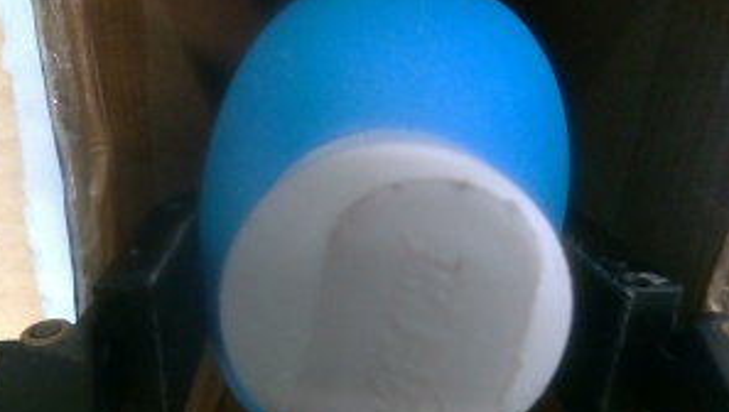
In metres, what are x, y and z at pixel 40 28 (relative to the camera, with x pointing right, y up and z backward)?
(-0.044, 0.024, -0.068)

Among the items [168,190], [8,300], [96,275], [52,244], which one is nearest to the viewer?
[96,275]

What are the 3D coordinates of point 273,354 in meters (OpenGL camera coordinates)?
(-0.012, -0.020, -0.069)

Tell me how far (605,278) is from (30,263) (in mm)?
298

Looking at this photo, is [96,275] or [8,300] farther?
[8,300]

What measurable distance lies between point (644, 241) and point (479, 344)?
33 mm

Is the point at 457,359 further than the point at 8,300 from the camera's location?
No

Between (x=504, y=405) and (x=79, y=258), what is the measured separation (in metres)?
0.059

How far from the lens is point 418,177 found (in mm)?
64

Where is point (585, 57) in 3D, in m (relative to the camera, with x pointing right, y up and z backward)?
(0.051, 0.034, -0.129)

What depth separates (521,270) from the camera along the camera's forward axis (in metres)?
0.067

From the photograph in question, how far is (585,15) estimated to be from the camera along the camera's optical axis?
132mm

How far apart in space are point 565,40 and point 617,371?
0.094 m

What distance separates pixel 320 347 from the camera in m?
0.069

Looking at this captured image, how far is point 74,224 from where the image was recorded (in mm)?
77

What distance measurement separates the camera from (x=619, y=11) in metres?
0.114

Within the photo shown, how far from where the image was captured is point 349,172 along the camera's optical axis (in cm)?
6.4

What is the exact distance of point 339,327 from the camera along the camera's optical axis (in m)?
0.068

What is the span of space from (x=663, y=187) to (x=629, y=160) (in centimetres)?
1.2

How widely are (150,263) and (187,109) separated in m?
0.057

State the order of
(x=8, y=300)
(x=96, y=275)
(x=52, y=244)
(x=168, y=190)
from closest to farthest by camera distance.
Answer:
(x=96, y=275)
(x=168, y=190)
(x=52, y=244)
(x=8, y=300)

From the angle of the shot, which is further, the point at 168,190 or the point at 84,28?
the point at 168,190

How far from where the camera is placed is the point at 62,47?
69 millimetres
